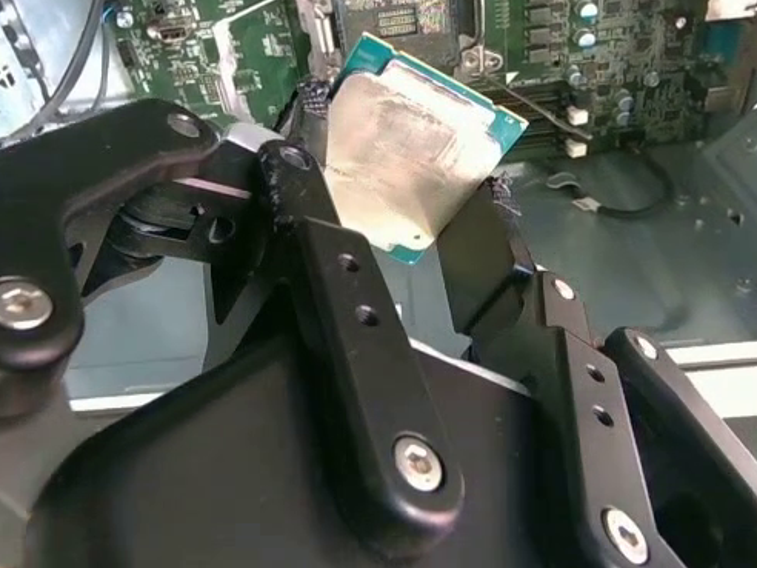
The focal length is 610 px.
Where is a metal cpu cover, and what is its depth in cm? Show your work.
Position in the image: (322, 11)
Edge pixels: (298, 9), (484, 7)
Size in pixels = √((484 - 298)² + (9 - 7)²) = 186 px
Actual size ≈ 8.9 cm
Distance = focal length · actual size / size in pixels = 610 · 8.9 / 186 = 29.2 cm
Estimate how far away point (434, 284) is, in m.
0.282
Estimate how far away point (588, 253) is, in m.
0.288
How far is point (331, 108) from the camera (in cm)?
13.9
